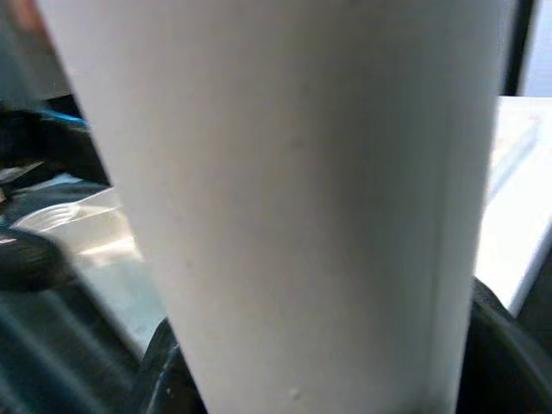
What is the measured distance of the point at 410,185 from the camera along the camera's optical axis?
0.143ft

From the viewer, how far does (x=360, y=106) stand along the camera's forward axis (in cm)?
3.9

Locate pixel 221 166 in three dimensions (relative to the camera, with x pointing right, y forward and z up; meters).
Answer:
(-0.007, 0.042, 0.004)

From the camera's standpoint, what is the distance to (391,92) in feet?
0.128

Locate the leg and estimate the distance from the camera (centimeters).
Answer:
(285, 197), 4.2 centimeters

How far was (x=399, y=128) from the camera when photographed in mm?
41

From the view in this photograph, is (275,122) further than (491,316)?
No

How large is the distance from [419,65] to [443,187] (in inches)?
0.65

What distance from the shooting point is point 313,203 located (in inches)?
1.68

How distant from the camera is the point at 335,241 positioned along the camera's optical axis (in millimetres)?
45

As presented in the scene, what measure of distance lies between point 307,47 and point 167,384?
0.181 ft

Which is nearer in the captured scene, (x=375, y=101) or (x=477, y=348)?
(x=375, y=101)

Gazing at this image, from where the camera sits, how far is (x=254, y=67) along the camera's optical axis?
38mm

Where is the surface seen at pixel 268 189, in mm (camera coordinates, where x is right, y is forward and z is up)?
(-1, 42, 2)

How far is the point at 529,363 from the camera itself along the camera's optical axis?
0.189ft

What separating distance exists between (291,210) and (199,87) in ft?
0.059

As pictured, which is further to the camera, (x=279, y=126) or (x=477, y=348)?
(x=477, y=348)

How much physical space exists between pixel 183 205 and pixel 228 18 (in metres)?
0.024
